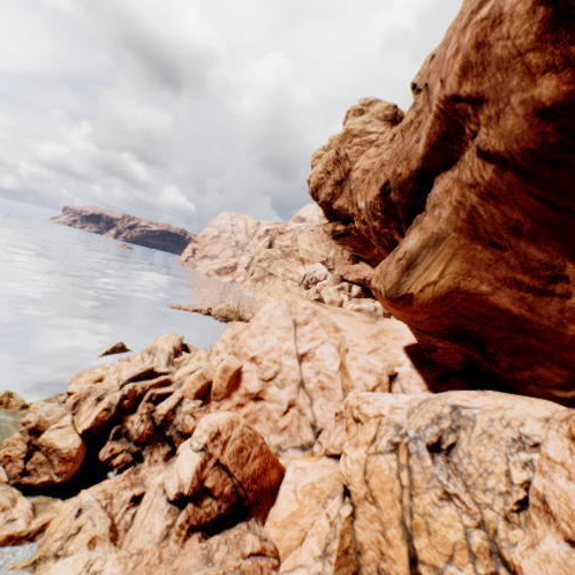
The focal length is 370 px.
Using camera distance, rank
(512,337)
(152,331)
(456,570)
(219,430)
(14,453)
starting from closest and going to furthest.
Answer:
1. (456,570)
2. (512,337)
3. (219,430)
4. (14,453)
5. (152,331)

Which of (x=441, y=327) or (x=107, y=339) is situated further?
(x=107, y=339)

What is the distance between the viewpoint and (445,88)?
32.3 feet

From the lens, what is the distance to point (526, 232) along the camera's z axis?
938cm

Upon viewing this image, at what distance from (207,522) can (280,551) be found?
2.72m

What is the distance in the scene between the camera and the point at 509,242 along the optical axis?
32.1 ft

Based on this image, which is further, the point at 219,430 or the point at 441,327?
the point at 219,430

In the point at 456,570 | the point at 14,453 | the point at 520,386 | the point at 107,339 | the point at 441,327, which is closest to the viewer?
the point at 456,570

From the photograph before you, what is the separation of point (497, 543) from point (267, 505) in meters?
8.15

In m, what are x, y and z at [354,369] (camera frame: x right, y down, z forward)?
(2.89, 3.55, 16.87)

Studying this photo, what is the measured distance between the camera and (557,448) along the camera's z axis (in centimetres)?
909

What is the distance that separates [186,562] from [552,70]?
16.1 m

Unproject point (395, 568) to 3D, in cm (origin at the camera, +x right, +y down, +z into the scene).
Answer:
(293, 770, 1101)

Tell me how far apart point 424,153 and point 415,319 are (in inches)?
222

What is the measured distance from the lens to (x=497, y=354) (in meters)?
11.6

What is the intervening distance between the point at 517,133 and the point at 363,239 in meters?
42.0

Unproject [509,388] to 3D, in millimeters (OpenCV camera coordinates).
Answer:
(6727, 3029, 11993)

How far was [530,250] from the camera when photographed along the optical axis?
9.47m

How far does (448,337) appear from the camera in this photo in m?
13.3

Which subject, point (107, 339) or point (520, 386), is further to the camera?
point (107, 339)

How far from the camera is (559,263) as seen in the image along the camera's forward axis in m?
9.17

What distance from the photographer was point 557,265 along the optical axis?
9.22 metres

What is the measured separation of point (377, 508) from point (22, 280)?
6002 cm
